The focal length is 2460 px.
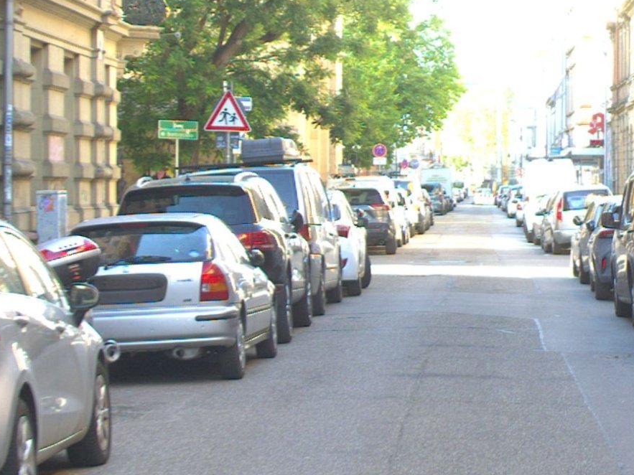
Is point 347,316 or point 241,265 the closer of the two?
point 241,265

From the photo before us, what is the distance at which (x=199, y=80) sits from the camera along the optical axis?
5625cm

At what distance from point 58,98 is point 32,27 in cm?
342

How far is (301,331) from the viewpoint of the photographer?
80.9 feet

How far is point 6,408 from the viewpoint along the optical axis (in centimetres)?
1081

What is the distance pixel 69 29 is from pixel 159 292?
55.9ft

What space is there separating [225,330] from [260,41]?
129ft

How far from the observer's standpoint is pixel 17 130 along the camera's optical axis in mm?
32877

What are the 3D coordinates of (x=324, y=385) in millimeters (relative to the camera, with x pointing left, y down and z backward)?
(-61, 1137, -18979)

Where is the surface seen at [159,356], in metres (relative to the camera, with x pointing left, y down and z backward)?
(1.26, 0.95, -19.72)

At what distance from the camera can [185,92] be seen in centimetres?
6295

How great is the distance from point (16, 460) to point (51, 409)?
2.56ft

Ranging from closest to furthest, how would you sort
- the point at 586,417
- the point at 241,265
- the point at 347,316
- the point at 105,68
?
the point at 586,417 → the point at 241,265 → the point at 347,316 → the point at 105,68

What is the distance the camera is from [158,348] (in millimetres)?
19536

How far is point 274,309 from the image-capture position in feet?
67.7

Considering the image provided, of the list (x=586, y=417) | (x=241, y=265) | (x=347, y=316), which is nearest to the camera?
(x=586, y=417)

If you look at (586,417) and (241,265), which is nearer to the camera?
(586,417)

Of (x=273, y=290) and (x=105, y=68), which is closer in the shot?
(x=273, y=290)

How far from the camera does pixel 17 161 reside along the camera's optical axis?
1287 inches

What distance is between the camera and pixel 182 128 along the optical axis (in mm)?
56993

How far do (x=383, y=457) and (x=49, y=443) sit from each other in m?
2.86

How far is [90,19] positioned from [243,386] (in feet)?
62.9

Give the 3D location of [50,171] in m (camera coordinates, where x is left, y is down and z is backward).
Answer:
(3.60, -0.90, -33.38)
